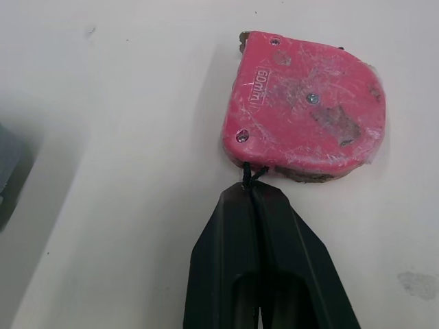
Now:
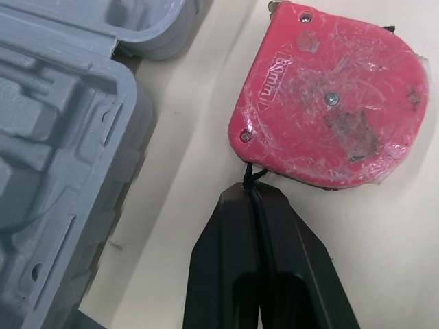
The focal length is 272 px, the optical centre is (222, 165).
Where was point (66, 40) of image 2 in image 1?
out of view
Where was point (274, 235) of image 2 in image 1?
on the gripper
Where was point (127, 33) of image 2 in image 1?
out of view
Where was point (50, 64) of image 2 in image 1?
out of view
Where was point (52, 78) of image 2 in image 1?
out of view
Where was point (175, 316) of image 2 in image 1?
out of view
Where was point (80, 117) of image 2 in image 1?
out of view
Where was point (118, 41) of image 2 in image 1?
out of view
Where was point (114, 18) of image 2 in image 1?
out of view
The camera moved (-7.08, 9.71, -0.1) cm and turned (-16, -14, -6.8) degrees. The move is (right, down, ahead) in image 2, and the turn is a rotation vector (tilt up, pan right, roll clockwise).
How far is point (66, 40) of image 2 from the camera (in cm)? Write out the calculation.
In image 1: out of view, so can't triangulate
Depth ≈ 10.8 cm
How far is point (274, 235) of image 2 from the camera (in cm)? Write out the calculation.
In image 1: it moves with the camera, so can't triangulate
Depth ≈ 6.7 cm
